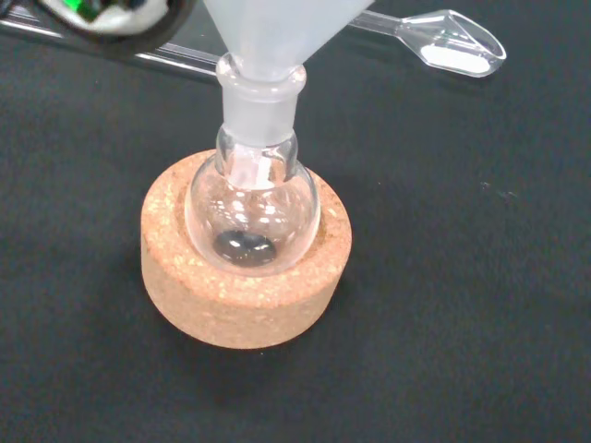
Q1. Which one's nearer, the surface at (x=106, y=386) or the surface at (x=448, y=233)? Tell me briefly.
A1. The closer one is the surface at (x=106, y=386).

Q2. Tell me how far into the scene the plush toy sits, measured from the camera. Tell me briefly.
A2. I can't find the plush toy in this picture.

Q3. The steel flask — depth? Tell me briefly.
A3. I can't see the steel flask here.

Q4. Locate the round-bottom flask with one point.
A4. (x=250, y=208)

